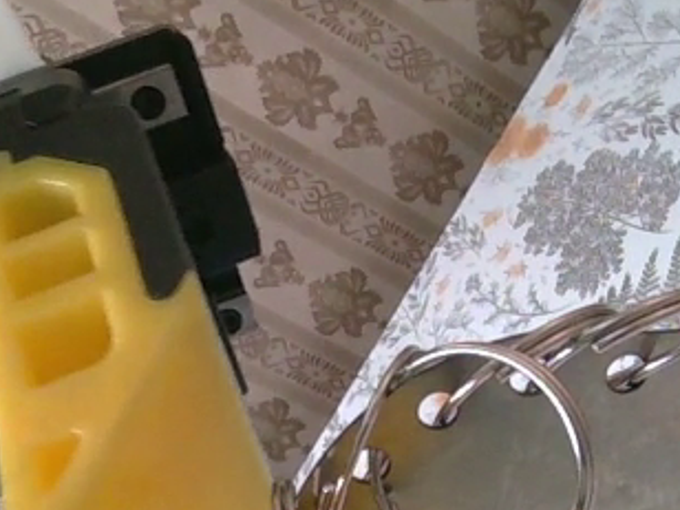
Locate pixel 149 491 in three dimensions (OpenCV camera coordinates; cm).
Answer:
(-2.0, 2.4, 8.6)

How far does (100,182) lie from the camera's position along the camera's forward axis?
0.109 metres

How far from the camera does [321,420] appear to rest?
0.821 m

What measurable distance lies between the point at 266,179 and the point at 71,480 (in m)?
0.677

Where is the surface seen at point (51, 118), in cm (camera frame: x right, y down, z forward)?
(-4.1, -1.9, 12.2)

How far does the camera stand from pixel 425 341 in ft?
2.217

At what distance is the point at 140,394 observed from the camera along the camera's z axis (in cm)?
8.6

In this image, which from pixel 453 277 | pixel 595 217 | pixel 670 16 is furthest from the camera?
pixel 453 277

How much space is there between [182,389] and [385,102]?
689 millimetres

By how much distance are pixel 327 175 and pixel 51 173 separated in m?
0.657

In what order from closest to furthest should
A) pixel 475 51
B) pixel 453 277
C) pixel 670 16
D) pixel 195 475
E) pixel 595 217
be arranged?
pixel 195 475 → pixel 595 217 → pixel 670 16 → pixel 453 277 → pixel 475 51

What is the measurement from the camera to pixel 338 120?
755mm

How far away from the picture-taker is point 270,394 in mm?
801

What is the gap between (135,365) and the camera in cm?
8.8

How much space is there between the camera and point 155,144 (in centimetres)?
15.3

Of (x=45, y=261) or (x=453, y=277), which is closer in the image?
(x=45, y=261)

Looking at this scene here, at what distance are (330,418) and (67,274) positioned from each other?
736 mm

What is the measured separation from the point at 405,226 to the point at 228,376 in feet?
2.305

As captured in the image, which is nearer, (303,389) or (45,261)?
(45,261)

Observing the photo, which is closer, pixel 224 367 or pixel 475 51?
pixel 224 367

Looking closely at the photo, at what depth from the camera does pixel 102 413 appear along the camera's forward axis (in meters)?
0.084

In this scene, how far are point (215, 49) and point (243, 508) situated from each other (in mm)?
651

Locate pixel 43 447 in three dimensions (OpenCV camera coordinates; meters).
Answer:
(-0.029, 0.019, 0.082)
